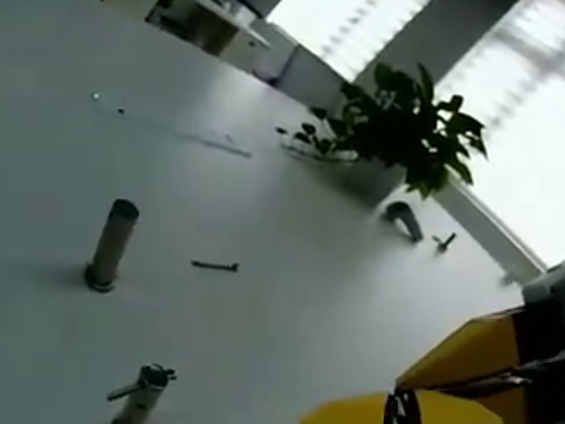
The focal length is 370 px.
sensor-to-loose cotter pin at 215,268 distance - 34 cm
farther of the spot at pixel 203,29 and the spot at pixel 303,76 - the spot at pixel 203,29
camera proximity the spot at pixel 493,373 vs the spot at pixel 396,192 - the spot at pixel 493,373
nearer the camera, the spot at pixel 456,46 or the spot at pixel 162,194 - the spot at pixel 162,194
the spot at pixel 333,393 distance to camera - 29 cm
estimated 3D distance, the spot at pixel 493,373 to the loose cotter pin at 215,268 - 27 cm
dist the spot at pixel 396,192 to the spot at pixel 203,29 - 303 cm
